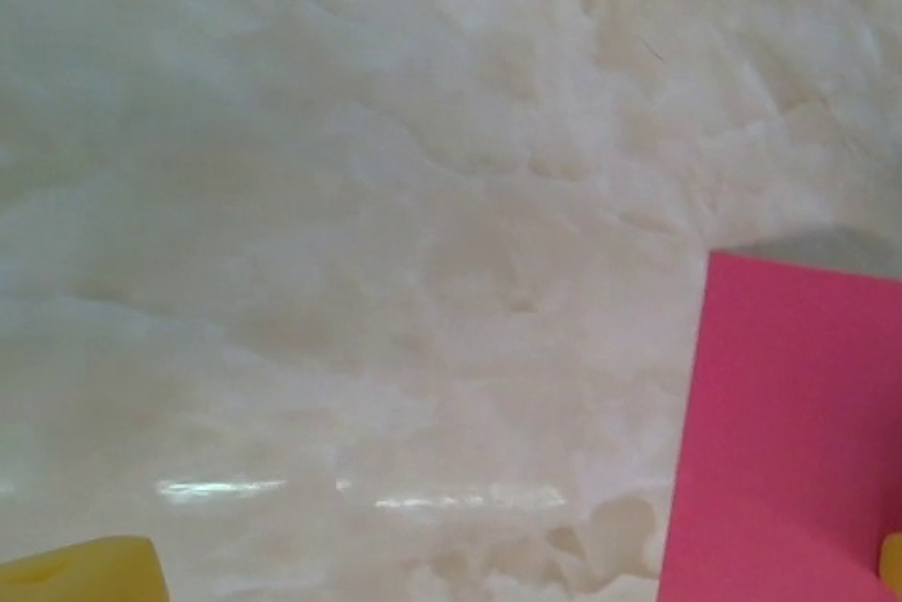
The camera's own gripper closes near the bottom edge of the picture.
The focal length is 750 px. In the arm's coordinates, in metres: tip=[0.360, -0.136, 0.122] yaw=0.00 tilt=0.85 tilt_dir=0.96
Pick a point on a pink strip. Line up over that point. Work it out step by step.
Pink strip: pixel (808, 492)
Going straight down, the gripper lands at: (291, 521)
Offset right in the image ≈ 0.185 m
Offset up in the image ≈ 0.004 m
Image right, in the arm's axes = (cos(yaw), sin(yaw)) = (cos(0.00), sin(0.00)) = (1.000, 0.000)
Image up, in the arm's axes = (-sin(yaw), cos(yaw)) = (0.000, 1.000)
Move = offset right × image right + offset up × image up = 0.185 × (1.000, 0.000) + 0.004 × (0.000, 1.000) = (0.185, 0.004) m
Goal = tip + move = (0.360, -0.136) + (0.185, 0.004) = (0.545, -0.132) m
Distance to move = √(0.185² + 0.004²) = 0.185 m
Already lined up (within 0.02 m)? 0.185 ≥ 0.02, so no
